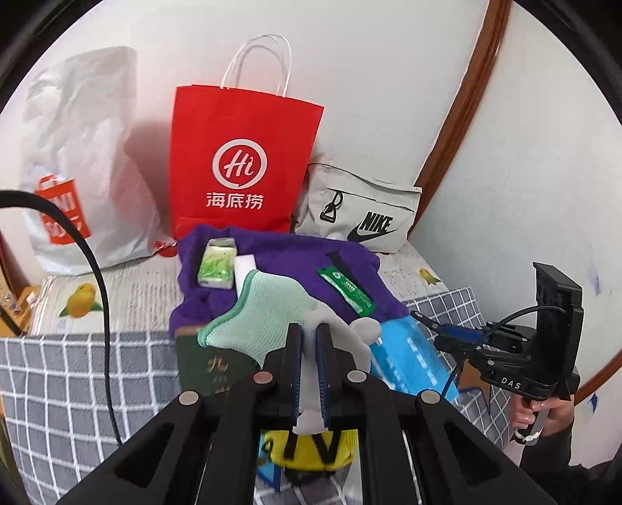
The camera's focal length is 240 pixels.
1. Checking: how far is the point at column 462, row 406 from the point at column 494, row 210? Measure in m. Tell me briefly.
Estimated: 0.547 m.
2. Guess how far the point at column 462, row 406 is from the lens. Measure in m. Answer in a sentence.
I'd estimate 0.286 m.
3. Need depth of the point at column 333, row 322 from the camera. Measure in m. Answer in a sentence.
It's 0.135 m away.
4. Compared with the point at column 338, row 434, is the point at column 348, row 377 farther from the camera? Return a boolean.
false
